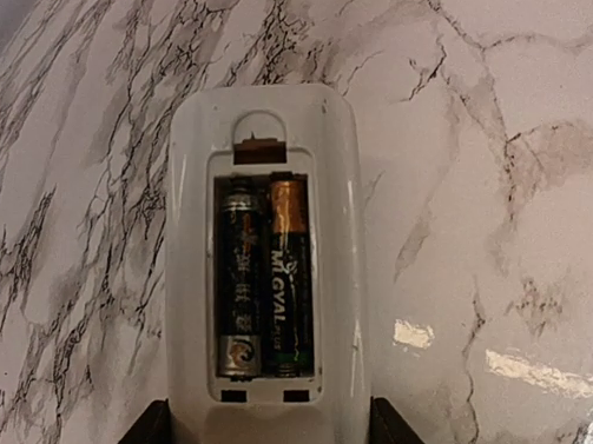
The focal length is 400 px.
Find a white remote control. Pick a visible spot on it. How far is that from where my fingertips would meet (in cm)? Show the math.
Where the fingertips would meet: pixel (269, 420), depth ≈ 9.3 cm
White remote control: pixel (265, 442), depth ≈ 7.6 cm
Forward = object depth − fingertip depth = 7.6 − 9.3 = -1.7 cm
Right of the fingertips ≈ -0.1 cm
Down from the fingertips ≈ -0.4 cm
Straight-line distance = √(forward² + right² + down²) = √((-1.7)² + (-0.1)² + (-0.4)²) = 1.7 cm
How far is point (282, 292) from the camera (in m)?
0.087
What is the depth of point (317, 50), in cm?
15.9
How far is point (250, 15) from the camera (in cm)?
18.8
